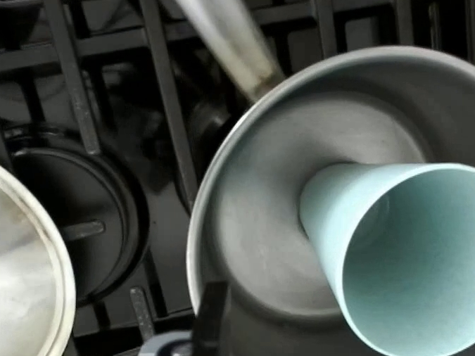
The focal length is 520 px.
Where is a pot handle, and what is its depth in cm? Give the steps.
Pixel: (238, 60)
Edge pixels: (206, 44), (249, 13)
Apparent size = √((249 - 206)² + (44 - 13)²) = 53 px
Actual size ≈ 2.3 cm
Depth = focal length × actual size / apparent size = 520 × 2.3 / 53 = 22.6 cm
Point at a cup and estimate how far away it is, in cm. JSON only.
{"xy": [416, 229], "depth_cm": 31.2}
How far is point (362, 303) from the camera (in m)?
0.273
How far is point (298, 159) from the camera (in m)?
0.331
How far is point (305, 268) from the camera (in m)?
0.352
